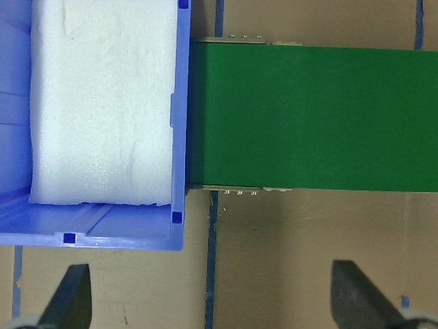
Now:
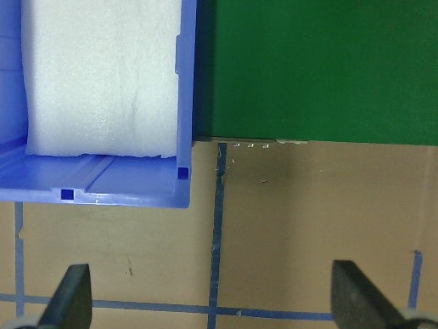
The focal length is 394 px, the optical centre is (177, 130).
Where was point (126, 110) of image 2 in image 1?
[125, 161]
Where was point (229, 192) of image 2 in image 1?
[221, 239]
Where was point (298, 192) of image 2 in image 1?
[286, 239]
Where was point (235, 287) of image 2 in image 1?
out of view
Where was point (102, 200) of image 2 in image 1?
[101, 243]
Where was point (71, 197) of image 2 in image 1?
[73, 241]
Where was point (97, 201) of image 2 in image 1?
[96, 245]
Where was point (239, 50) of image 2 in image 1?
[227, 106]
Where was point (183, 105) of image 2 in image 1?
[177, 155]
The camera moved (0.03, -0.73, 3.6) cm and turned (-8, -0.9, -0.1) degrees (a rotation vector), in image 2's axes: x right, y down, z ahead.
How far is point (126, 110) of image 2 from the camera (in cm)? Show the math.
Match in image 1: (125, 161)
Lens distortion: small
With the camera's turn undone = (125, 161) rotated by (8, 0.9, 0.1) degrees = (131, 106)
Disparity in x = 131 - 126 = 5 px, too small to triangulate
Estimated depth ≈ 42.0 cm
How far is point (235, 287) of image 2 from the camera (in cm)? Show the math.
Match in image 1: out of view, so can't triangulate
Estimated depth ≈ 48.1 cm
